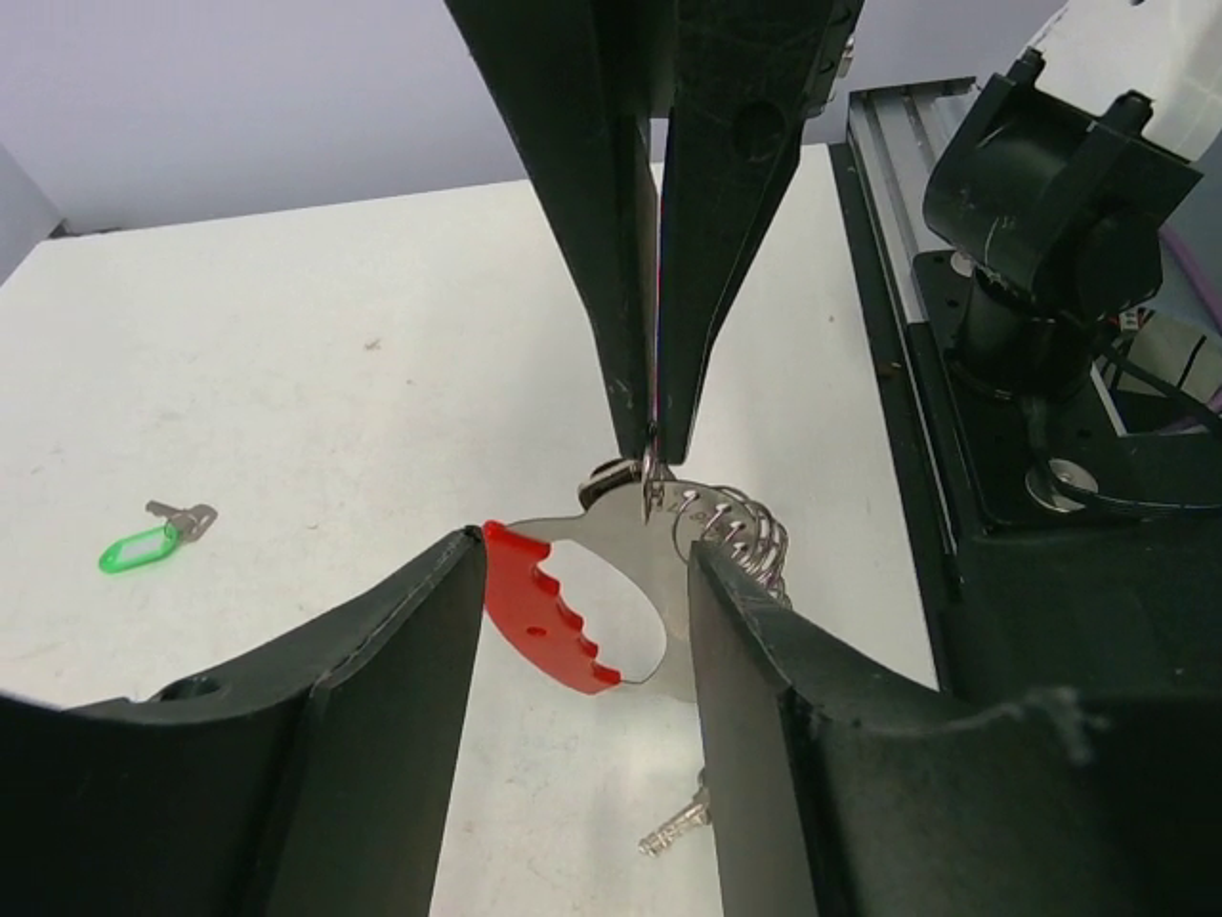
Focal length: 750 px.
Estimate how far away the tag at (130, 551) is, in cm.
43.9
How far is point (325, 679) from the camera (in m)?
0.08
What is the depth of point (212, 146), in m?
0.65
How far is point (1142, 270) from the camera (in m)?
0.30
